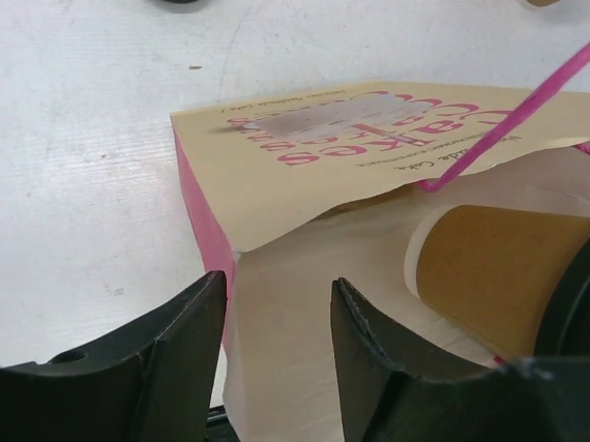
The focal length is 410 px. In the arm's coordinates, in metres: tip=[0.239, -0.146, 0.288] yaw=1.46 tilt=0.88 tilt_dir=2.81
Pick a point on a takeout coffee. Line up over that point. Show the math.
Takeout coffee: pixel (528, 281)
Where the gripper would land: (219, 244)
Offset right in the image ≈ 0.107 m
Offset up in the image ≈ -0.002 m
Image right, in the arm's axes = (cos(yaw), sin(yaw)) = (cos(1.46), sin(1.46)) = (0.111, 0.994)
Image up, in the arm's axes = (-sin(yaw), cos(yaw)) = (-0.994, 0.111)
Move = offset right × image right + offset up × image up = 0.107 × (0.111, 0.994) + (-0.002) × (-0.994, 0.111) = (0.014, 0.106) m
Goal = tip + move = (0.239, -0.146) + (0.014, 0.106) = (0.253, -0.040) m
Distance to move = √(0.014² + 0.106²) = 0.107 m
Lined up to begin with (within 0.02 m)? 0.107 ≥ 0.02, so no
